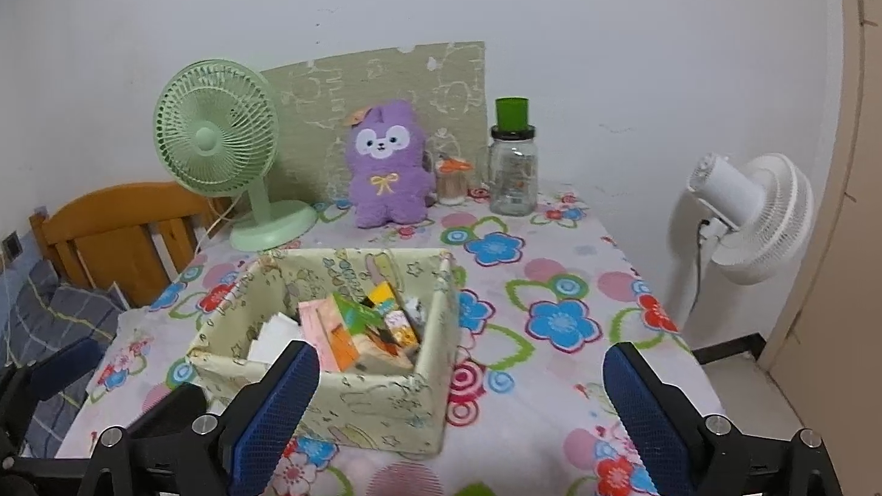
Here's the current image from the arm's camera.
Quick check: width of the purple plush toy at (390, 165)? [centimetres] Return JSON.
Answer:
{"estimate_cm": 13}
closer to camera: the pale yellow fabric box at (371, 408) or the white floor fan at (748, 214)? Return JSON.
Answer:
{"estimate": "pale yellow fabric box"}
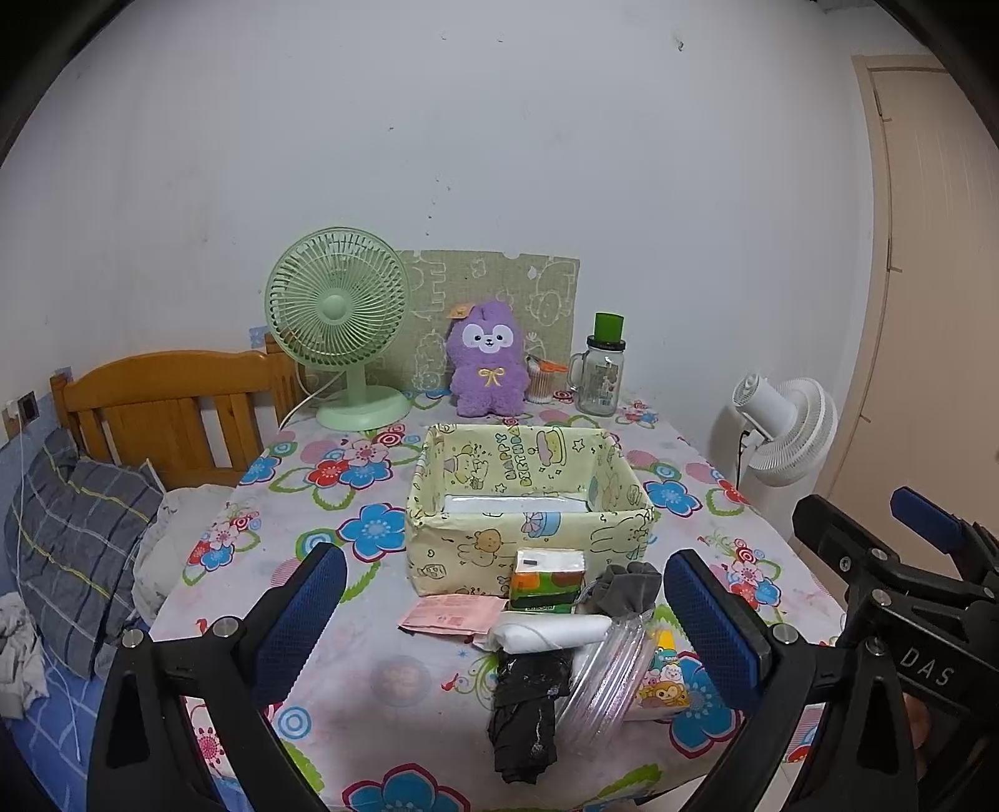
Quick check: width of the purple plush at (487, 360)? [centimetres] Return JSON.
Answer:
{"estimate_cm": 13}
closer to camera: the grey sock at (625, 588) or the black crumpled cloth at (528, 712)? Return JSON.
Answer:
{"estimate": "black crumpled cloth"}
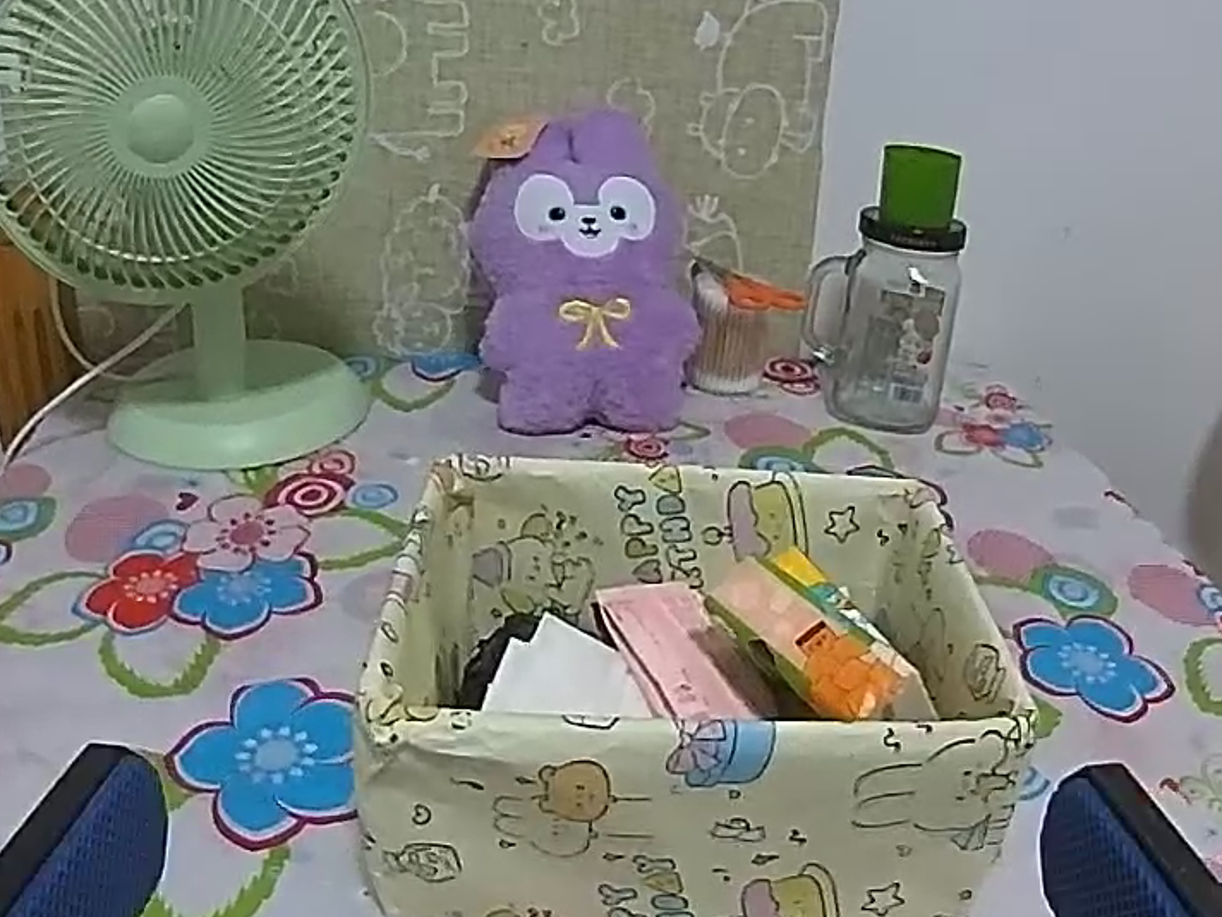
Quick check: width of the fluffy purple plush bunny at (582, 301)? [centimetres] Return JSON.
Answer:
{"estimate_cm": 13}
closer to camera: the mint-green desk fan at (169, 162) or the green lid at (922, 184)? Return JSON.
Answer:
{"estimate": "mint-green desk fan"}
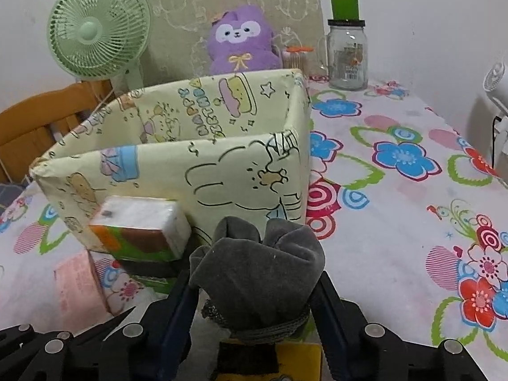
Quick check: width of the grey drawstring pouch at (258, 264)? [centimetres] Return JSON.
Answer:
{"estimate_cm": 5}
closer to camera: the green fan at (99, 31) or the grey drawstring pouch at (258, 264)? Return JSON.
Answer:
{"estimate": "grey drawstring pouch"}
